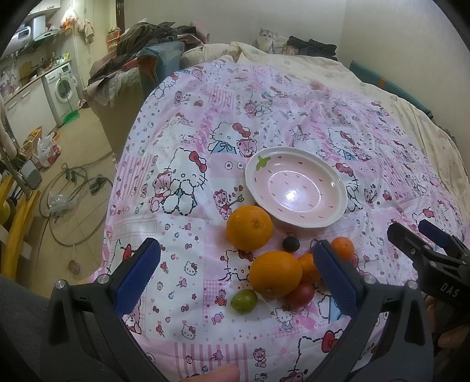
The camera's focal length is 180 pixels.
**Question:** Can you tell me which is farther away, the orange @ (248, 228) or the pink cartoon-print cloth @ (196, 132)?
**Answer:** The pink cartoon-print cloth

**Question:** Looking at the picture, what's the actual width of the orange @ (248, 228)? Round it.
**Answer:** 6 centimeters

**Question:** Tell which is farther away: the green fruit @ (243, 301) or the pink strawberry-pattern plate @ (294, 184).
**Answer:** The pink strawberry-pattern plate

